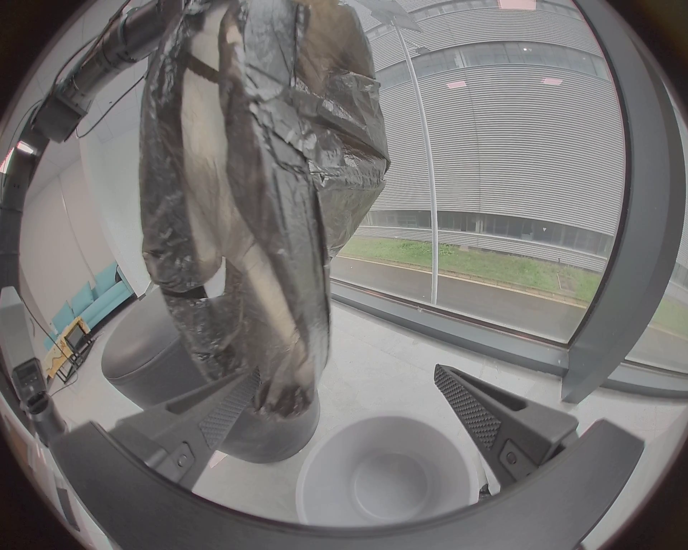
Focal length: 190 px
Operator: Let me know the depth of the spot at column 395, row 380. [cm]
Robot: The camera is 48.3 cm from the spot at column 395, row 380.
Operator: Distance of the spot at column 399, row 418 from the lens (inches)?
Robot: Estimated at 8.7 in.
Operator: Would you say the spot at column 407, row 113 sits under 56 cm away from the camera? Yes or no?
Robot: Yes.
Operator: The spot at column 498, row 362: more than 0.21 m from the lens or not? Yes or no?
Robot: Yes.
